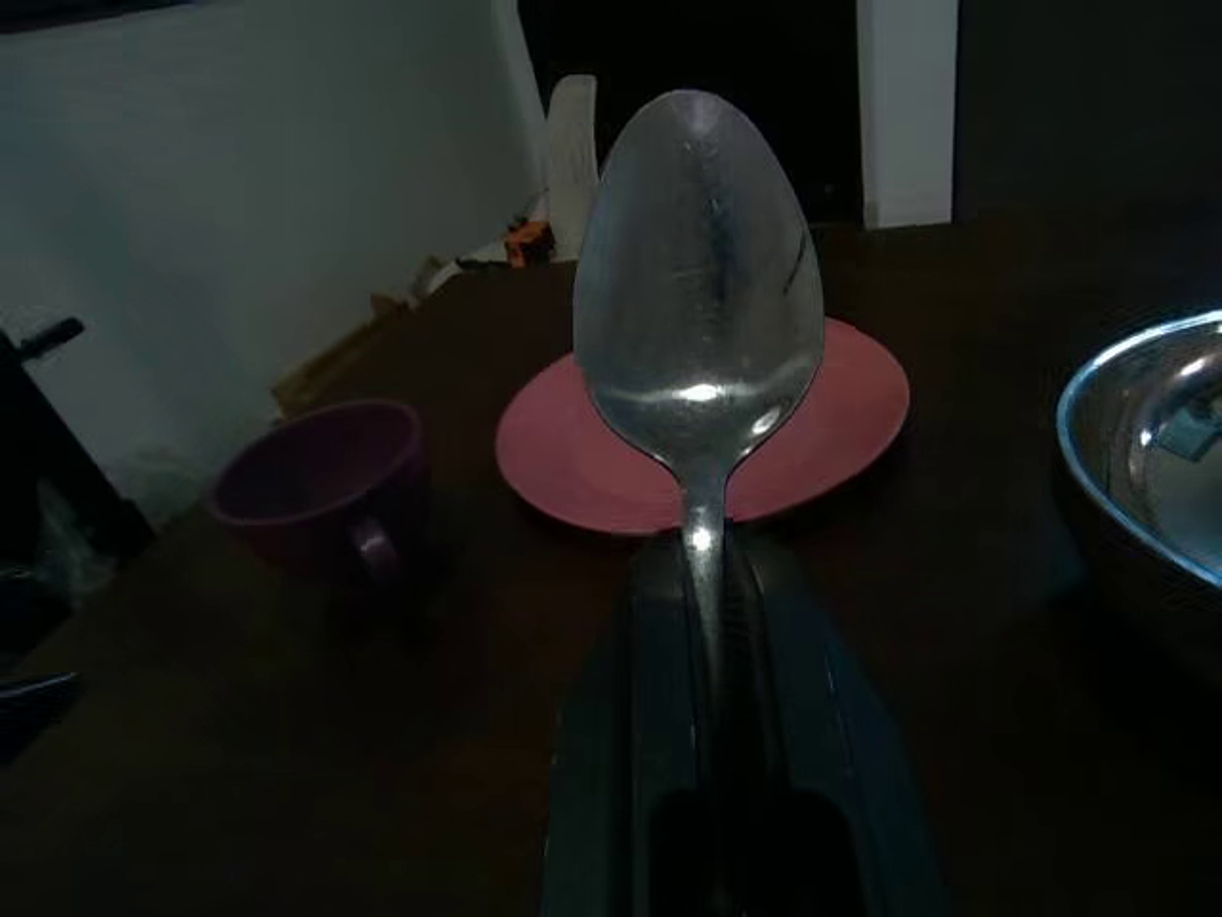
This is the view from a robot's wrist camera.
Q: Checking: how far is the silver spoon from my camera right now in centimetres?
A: Looks like 13.0 centimeters.
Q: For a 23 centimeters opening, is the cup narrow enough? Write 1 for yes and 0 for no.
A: 1
